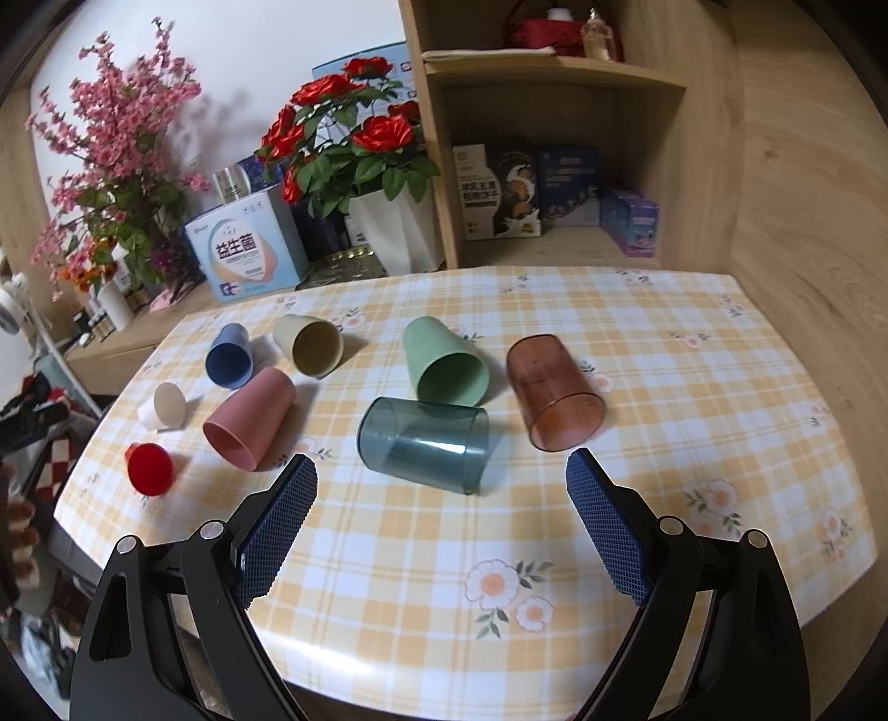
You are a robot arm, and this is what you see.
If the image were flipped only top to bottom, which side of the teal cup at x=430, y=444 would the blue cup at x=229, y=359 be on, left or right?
left

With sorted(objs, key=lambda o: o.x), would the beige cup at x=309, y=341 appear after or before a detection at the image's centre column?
before

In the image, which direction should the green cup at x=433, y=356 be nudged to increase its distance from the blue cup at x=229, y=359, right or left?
right

